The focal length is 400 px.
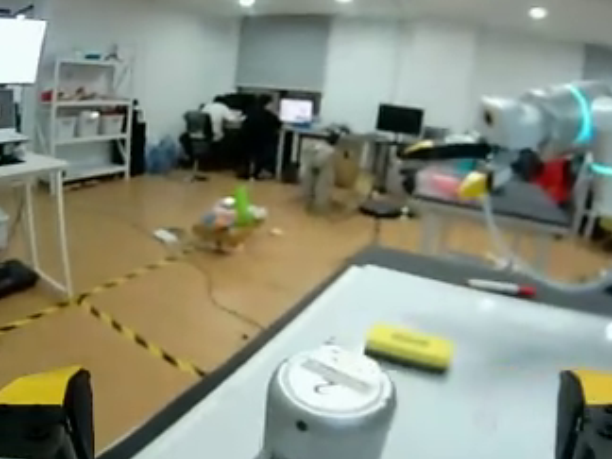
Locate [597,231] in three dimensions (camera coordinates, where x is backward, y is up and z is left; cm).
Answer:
(-391.1, -8.4, -350.8)

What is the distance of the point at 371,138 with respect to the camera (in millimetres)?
4405

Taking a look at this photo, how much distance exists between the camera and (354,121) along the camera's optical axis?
510.4 centimetres

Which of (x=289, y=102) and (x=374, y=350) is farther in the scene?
(x=289, y=102)

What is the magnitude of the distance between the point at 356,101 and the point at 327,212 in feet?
6.112

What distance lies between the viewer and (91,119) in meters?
4.051

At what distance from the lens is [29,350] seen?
4.620 feet

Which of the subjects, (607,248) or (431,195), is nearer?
(431,195)

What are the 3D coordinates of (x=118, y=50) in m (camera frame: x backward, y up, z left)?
(-4.218, 2.172, 2.371)

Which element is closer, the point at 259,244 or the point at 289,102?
the point at 259,244

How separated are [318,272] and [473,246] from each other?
1.374 metres

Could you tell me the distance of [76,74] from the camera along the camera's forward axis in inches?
154.29

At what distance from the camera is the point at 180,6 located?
468.8cm

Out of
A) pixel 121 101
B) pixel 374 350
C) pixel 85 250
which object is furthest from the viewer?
pixel 121 101

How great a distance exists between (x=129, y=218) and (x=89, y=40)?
2.459 m

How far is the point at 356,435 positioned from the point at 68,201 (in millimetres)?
4077

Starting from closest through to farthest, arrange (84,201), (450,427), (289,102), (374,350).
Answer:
(450,427) → (374,350) → (84,201) → (289,102)

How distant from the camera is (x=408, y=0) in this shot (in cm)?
397.5

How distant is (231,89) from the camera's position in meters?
5.868

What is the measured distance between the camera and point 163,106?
4.990 meters

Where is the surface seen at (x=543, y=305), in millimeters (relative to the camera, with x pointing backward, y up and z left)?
(-650, -150, -442)

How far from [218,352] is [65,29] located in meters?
4.152

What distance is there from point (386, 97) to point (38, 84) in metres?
4.278
